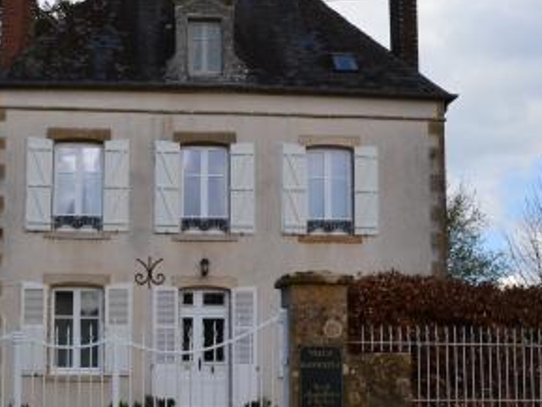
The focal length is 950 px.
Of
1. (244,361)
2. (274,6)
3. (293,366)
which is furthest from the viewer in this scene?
(274,6)

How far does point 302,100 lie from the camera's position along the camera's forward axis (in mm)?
17026

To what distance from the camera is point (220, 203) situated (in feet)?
54.9

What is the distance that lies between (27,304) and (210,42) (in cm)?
567

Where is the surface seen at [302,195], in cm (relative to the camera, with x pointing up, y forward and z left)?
(13, 1671, -55)

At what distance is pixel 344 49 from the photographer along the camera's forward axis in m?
18.3

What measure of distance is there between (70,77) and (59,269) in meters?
3.31

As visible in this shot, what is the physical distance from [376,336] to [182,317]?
295 inches

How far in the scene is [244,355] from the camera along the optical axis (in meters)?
15.2

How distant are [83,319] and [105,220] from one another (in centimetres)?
172

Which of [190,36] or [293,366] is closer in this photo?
[293,366]

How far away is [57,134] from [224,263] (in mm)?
3605

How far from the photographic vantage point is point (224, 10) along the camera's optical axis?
56.6ft

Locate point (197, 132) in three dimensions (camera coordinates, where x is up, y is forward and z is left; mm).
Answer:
(1234, 16675, 1278)

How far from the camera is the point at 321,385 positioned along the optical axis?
8.36m

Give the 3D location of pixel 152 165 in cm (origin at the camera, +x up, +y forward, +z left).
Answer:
(64, 1644, 204)

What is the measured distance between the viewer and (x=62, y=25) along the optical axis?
17549 millimetres

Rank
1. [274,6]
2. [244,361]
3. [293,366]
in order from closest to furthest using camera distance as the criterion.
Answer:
[293,366]
[244,361]
[274,6]

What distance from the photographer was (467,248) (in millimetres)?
33796

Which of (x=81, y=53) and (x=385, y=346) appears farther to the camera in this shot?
(x=81, y=53)

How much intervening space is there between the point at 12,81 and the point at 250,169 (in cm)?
431

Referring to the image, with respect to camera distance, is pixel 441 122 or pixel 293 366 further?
pixel 441 122

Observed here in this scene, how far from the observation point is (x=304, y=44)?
18.3m
